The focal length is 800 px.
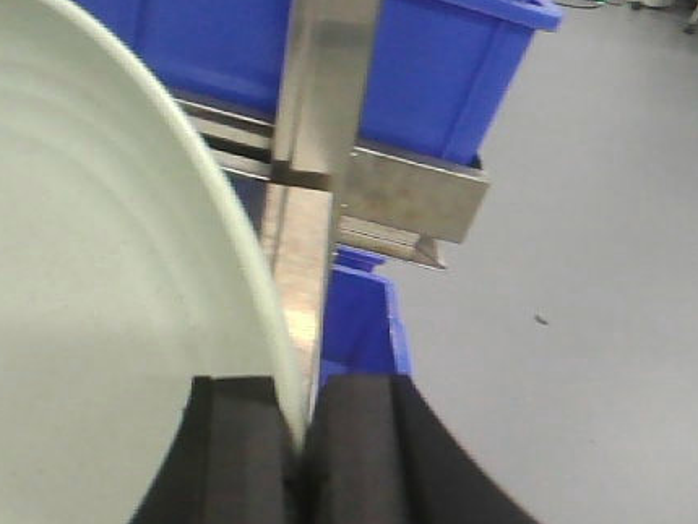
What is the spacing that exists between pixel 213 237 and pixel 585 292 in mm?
1932

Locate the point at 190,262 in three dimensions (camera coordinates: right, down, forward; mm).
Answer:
(-28, 0, 139)

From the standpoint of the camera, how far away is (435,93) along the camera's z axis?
26.89 inches

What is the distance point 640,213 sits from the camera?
7.709ft

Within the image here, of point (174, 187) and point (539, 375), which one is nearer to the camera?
point (174, 187)

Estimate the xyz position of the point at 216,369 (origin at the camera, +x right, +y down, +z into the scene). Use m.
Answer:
(-0.023, 0.018, 0.138)

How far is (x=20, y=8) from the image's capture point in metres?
0.142

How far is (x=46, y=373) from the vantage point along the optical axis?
159mm

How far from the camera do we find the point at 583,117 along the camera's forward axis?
2.913 meters

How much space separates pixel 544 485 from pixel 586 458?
0.121m

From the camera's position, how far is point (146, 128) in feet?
0.448

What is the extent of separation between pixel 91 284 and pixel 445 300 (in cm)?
172.7

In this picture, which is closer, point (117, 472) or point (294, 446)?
point (294, 446)

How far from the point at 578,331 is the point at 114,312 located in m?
1.779

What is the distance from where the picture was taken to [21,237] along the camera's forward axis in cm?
15.8

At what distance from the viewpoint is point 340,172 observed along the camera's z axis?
2.117 ft

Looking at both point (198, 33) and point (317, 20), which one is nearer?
point (317, 20)

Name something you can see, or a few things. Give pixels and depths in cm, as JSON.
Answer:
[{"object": "upright post", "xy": [327, 31], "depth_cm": 58.0}]
